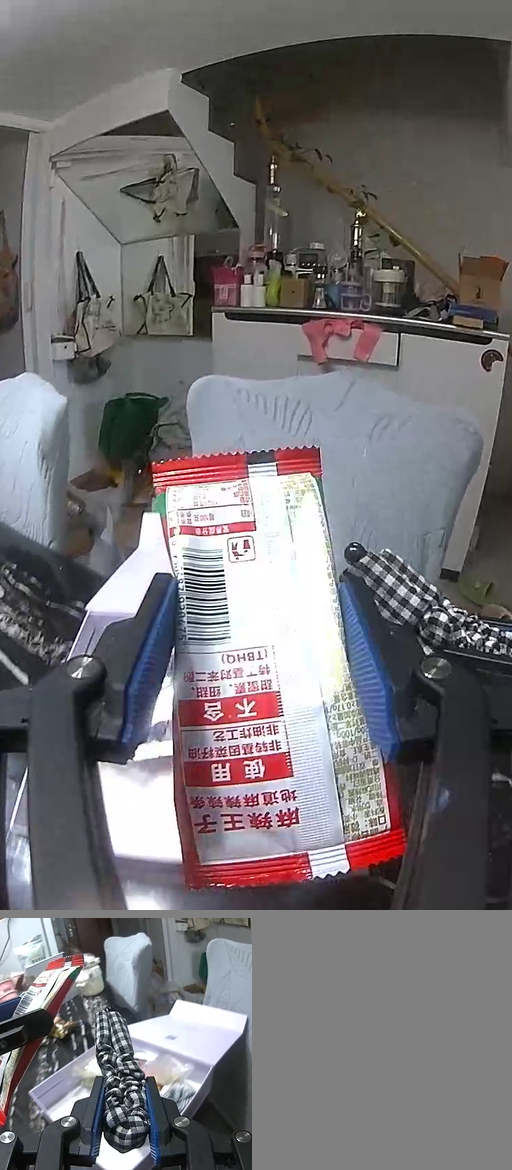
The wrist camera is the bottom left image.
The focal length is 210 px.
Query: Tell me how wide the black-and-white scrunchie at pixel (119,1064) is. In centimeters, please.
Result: 2.3
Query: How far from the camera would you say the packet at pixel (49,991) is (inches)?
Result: 5.5
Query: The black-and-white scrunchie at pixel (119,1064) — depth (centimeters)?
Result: 11.4
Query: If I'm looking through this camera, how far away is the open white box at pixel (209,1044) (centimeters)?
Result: 37.2
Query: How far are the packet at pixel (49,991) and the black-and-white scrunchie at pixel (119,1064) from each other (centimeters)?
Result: 7.4
